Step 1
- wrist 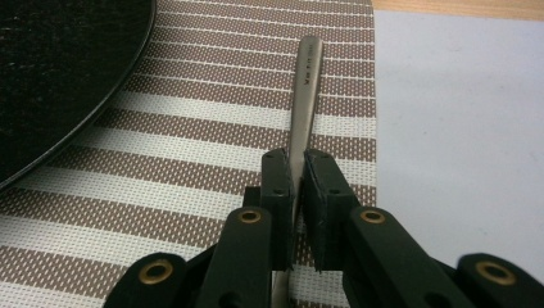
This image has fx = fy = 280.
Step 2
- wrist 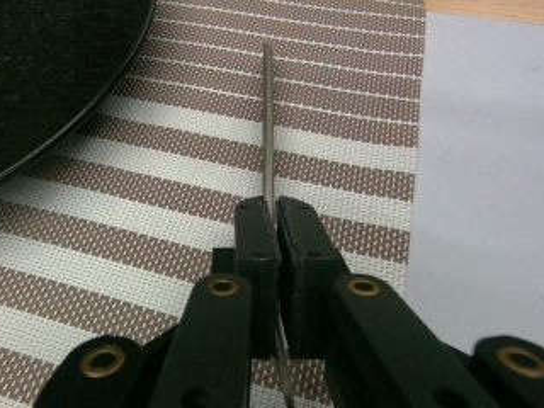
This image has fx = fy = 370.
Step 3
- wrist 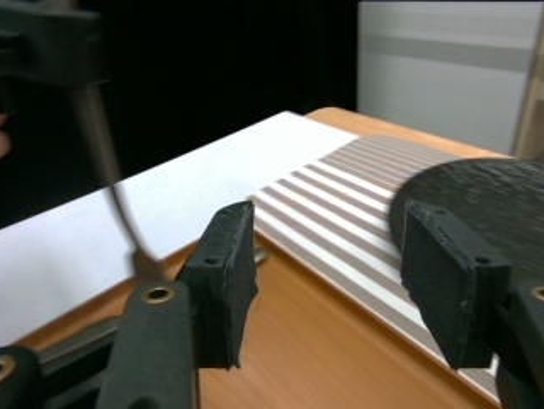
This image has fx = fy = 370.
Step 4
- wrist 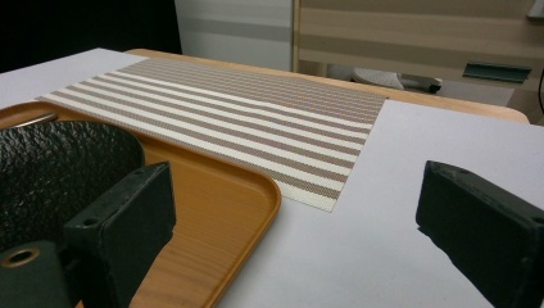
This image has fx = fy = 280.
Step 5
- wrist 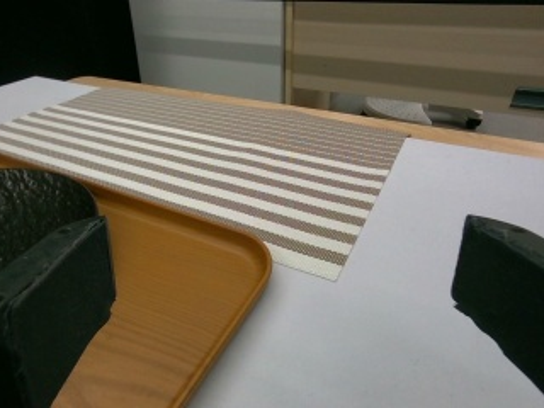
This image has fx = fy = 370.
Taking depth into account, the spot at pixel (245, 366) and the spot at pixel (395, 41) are 135.9cm apart.
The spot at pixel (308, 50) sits 143.4cm from the camera.
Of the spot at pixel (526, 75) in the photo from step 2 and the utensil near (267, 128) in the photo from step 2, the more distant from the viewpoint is the spot at pixel (526, 75) in the photo from step 2.
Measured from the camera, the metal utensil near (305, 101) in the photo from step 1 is 13.1cm away.
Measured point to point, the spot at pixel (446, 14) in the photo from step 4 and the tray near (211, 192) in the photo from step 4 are 131.0cm apart.
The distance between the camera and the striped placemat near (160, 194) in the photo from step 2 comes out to 12.9cm.
